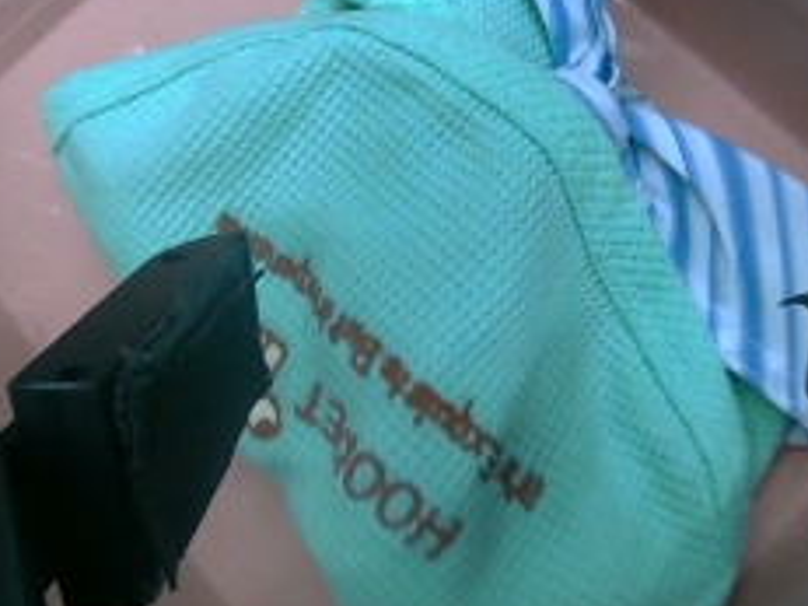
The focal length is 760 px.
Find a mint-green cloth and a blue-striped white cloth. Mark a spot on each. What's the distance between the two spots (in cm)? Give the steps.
Mint-green cloth: pixel (512, 439), depth ≈ 14.6 cm
Blue-striped white cloth: pixel (746, 225), depth ≈ 16.9 cm
Offset in the image plane ≈ 6.8 cm
Depth offset = 16.9 - 14.6 = 2.3 cm
Distance = sqrt(offset in the image plane^2 + depth offset^2) = sqrt(6.8^2 + 2.3^2) = 7.2 cm
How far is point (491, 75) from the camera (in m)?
0.153
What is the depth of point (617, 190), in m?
0.156
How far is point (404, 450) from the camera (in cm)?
14.4
